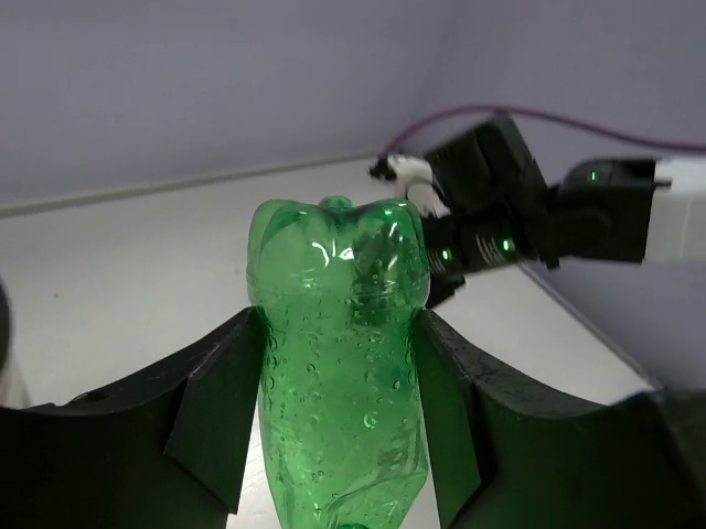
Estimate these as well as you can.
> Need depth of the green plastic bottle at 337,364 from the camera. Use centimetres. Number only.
14.0
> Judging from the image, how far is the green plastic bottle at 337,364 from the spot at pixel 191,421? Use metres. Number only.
0.064
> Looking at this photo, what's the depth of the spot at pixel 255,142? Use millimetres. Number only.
728
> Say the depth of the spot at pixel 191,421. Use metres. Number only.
0.081
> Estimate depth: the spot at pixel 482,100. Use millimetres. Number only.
796
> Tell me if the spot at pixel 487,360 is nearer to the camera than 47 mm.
No.
